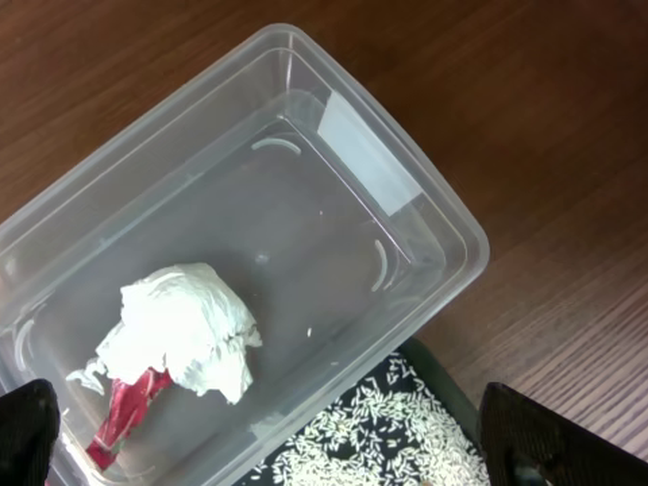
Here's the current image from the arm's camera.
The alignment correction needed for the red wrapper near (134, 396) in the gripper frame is 3.6 in left and 5.9 in down.
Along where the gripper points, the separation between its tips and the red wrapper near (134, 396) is 6.1 in.
